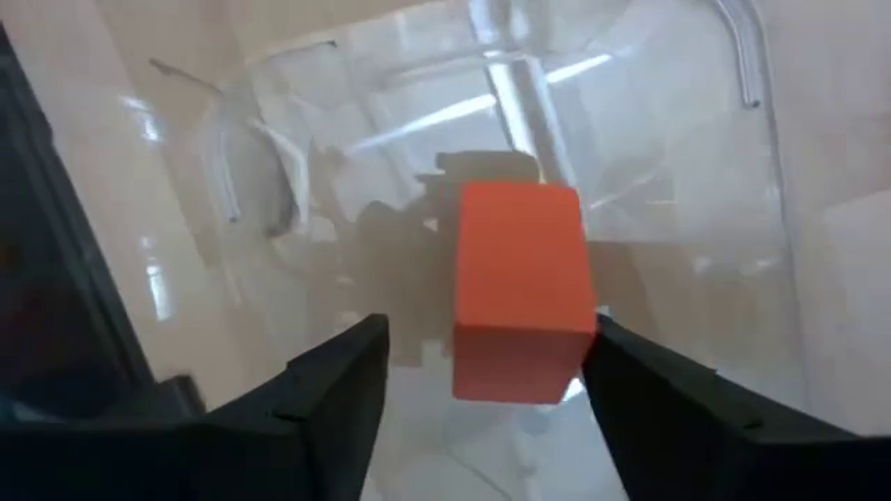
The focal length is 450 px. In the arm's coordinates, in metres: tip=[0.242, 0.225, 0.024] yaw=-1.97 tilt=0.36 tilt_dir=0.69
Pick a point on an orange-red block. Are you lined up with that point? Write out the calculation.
Orange-red block: pixel (524, 299)
Spot straight below the gripper: (493, 328)
Offset right in the picture ≈ 0.008 m
Offset up in the picture ≈ 0.011 m
Picture right, in the arm's axes = (cos(yaw), sin(yaw)) = (cos(-1.97), sin(-1.97)) = (-0.389, -0.921)
Picture up, in the arm's axes = (-sin(yaw), cos(yaw)) = (0.921, -0.389)
Move = offset right * picture right + offset up * picture up = 0.008 * (-0.389, -0.921) + 0.011 * (0.921, -0.389) = (0.007, -0.012) m
Goal = tip + move = (0.242, 0.225) + (0.007, -0.012) = (0.249, 0.213) m
Distance to move = sqrt(0.007^2 + (-0.012)^2) = 0.014 m
Lined up (within 0.02 m)? 0.014 < 0.02, so yes
